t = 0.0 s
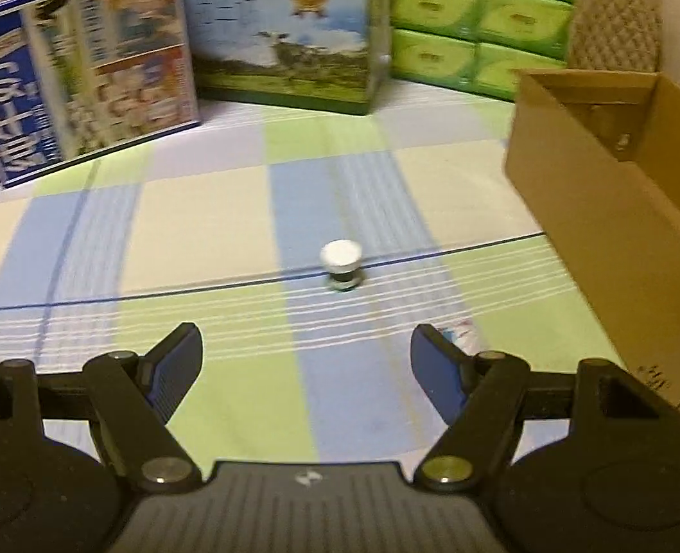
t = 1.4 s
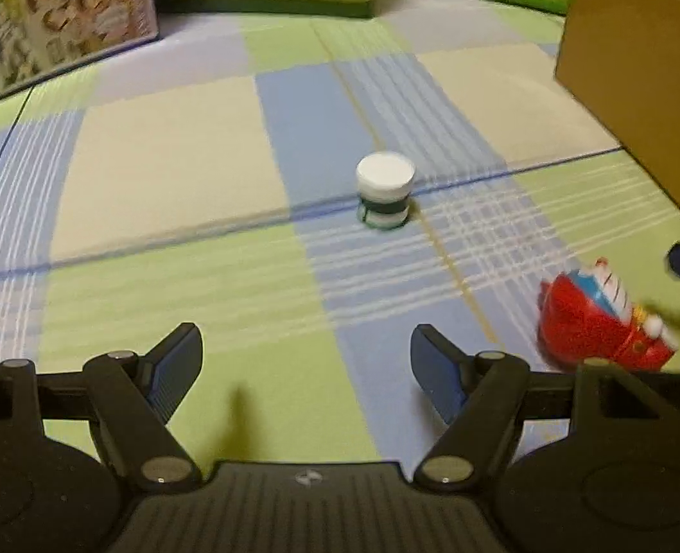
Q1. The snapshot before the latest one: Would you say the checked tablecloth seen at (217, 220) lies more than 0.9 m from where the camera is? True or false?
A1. False.

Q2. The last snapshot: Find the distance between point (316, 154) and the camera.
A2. 0.305 m.

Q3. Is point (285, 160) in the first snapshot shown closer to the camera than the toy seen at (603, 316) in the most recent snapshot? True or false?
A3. False.

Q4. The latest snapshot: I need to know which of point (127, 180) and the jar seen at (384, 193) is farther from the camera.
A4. Point (127, 180).

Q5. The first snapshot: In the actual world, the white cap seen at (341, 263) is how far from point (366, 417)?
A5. 0.127 m.

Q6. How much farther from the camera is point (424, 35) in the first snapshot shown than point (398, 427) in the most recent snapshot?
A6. 0.422 m.

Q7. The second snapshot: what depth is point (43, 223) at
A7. 0.260 m.

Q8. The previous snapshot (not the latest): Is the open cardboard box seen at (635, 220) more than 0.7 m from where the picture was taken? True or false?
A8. False.

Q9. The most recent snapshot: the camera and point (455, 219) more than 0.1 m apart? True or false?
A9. True.

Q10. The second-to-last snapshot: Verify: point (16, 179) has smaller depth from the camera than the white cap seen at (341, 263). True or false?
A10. False.

